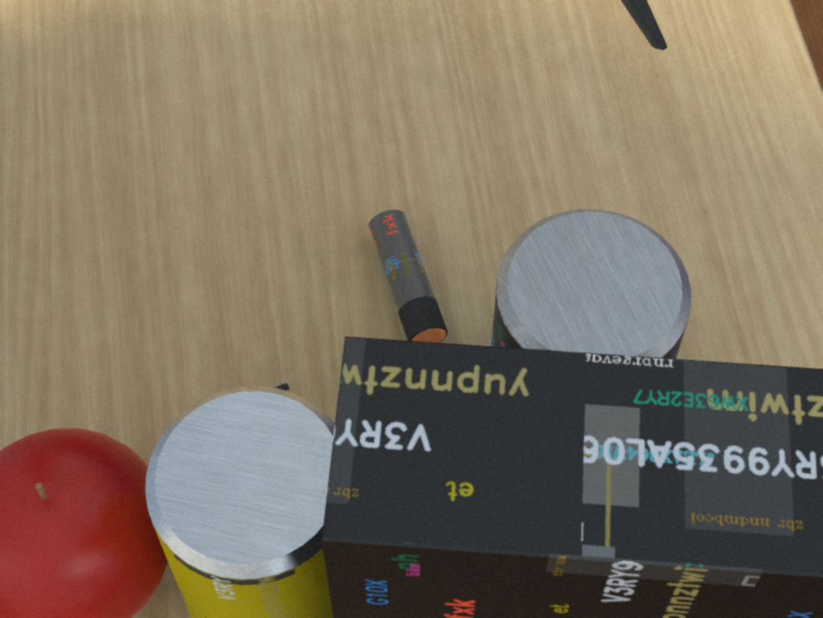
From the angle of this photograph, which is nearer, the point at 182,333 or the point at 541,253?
the point at 541,253

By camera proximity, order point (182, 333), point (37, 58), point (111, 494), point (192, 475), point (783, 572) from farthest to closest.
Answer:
point (37, 58) > point (182, 333) > point (111, 494) > point (192, 475) > point (783, 572)

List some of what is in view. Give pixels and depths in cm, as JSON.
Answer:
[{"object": "can", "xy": [245, 504], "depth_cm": 53.6}]

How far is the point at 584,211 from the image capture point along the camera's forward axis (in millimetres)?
597

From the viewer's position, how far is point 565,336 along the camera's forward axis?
1.865ft

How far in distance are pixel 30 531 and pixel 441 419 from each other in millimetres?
204

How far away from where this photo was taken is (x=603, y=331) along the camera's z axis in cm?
56.9

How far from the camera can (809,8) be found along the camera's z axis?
190.4cm

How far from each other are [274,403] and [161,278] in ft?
0.571

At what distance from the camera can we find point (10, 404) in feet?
2.224

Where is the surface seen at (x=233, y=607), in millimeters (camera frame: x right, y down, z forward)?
(-65, 108, 556)

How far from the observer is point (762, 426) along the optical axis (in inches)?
17.23

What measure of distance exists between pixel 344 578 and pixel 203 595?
4.89 inches

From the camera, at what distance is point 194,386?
2.237ft

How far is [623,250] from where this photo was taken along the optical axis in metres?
0.587

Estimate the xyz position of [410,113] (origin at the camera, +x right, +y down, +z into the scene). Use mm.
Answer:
(-1, -96, 755)

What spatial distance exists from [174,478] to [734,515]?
20.9 cm

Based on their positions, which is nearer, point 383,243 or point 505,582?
point 505,582
